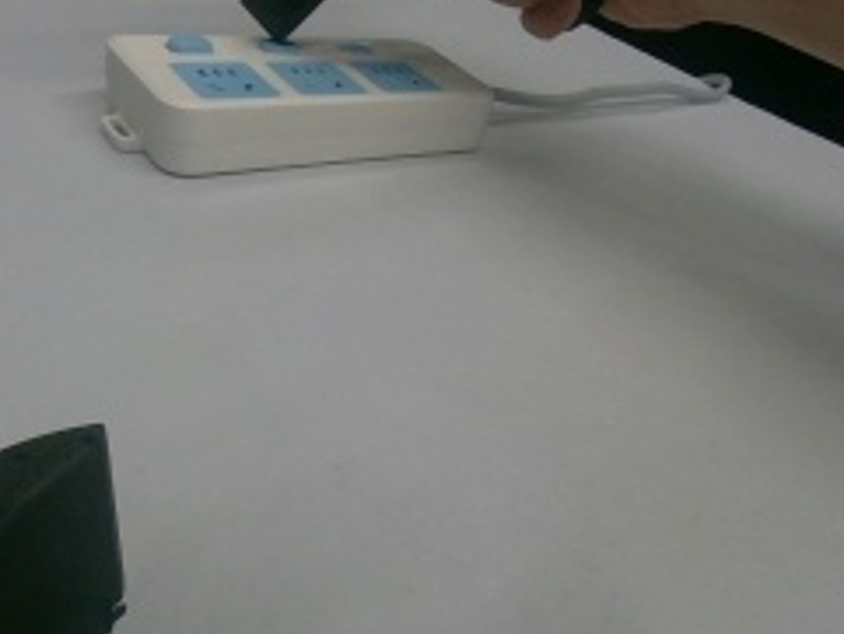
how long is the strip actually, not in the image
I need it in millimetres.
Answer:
167 millimetres.
